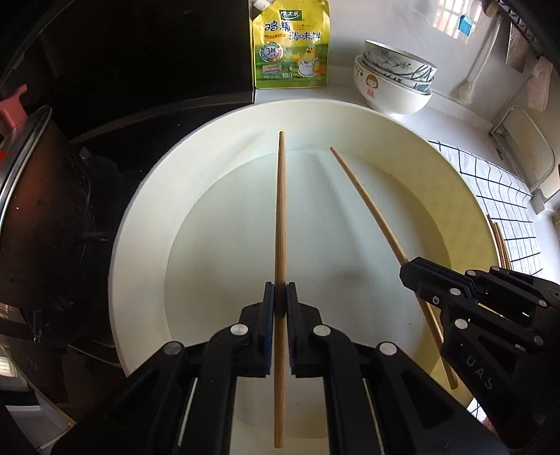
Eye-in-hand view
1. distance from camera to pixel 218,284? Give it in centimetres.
It's about 15.1 centimetres away.
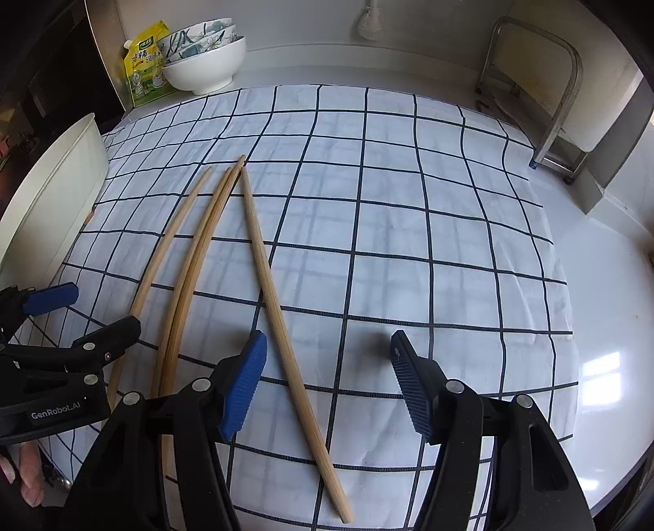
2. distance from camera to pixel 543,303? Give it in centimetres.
It's about 12.4 centimetres away.
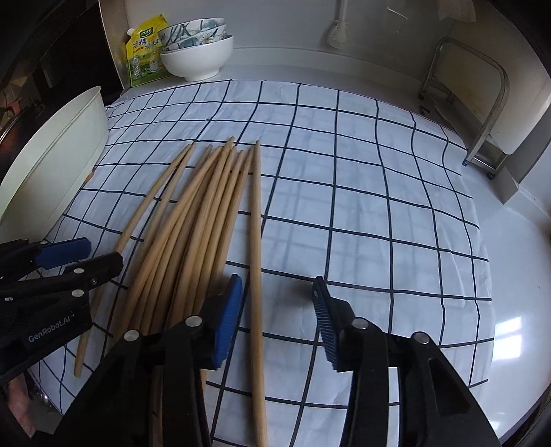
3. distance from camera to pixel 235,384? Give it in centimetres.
It's about 9.7 centimetres away.
